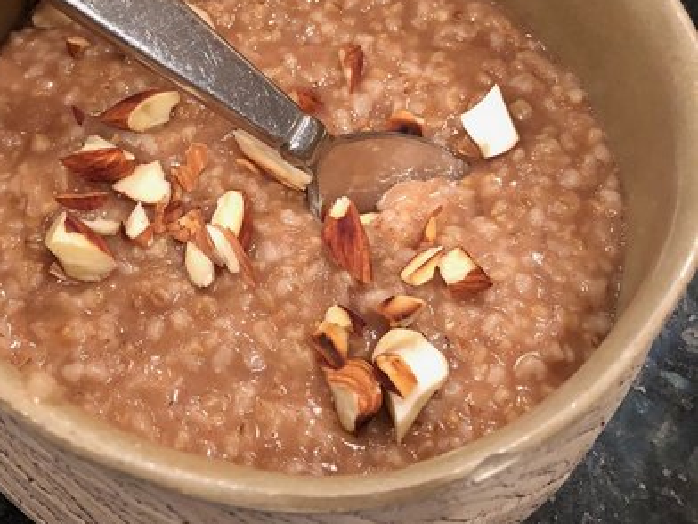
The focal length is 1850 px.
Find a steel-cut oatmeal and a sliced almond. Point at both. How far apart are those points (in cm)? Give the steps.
Steel-cut oatmeal: pixel (285, 262), depth ≈ 29.3 cm
Sliced almond: pixel (408, 375), depth ≈ 27.5 cm
Difference across the image ≈ 2.4 cm
Depth difference = 29.3 - 27.5 = 1.8 cm
Straight-line distance = √(difference across the image² + depth difference²) = √(2.4² + 1.8²) = 3.0 cm
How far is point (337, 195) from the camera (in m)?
0.303
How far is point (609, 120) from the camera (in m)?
0.309
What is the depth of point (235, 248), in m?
0.288
